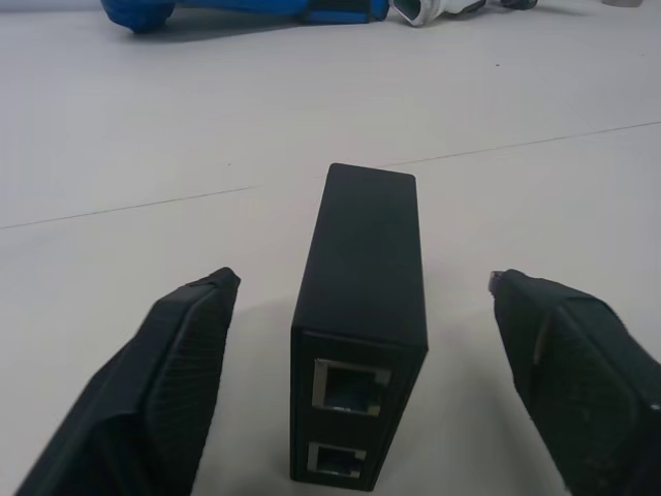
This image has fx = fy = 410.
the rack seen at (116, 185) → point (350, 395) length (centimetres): No rack in this image.
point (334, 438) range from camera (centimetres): 8.1
